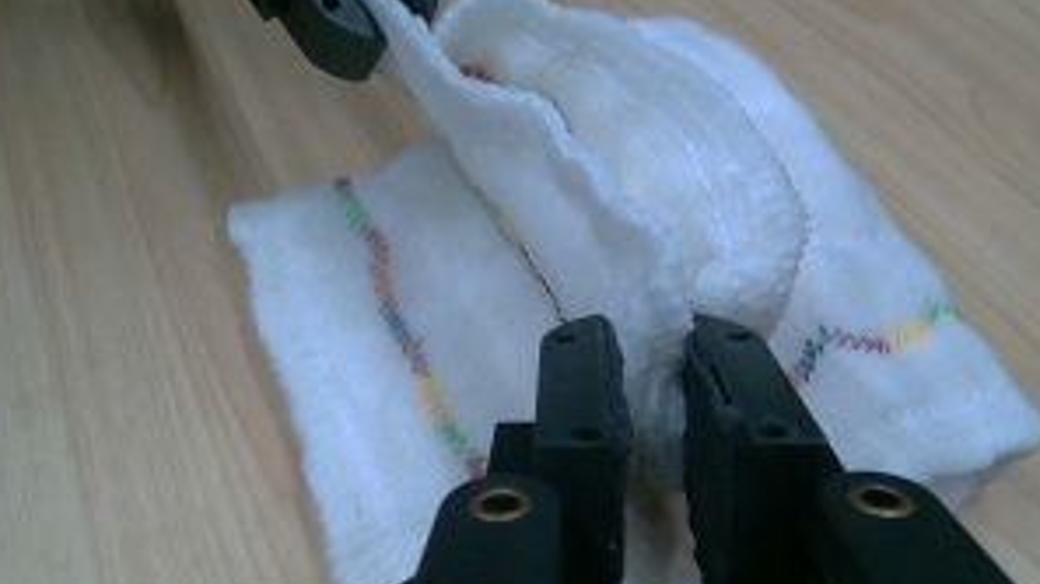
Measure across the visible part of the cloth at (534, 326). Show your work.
Actual size ≈ 13.5 cm
Opposite edges: (312, 488), (813, 124)
Size in the image = √((813 − 312)² + (488 − 124)²) = 619 px
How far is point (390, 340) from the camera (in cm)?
17.2
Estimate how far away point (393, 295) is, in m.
0.175
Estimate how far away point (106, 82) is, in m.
0.232
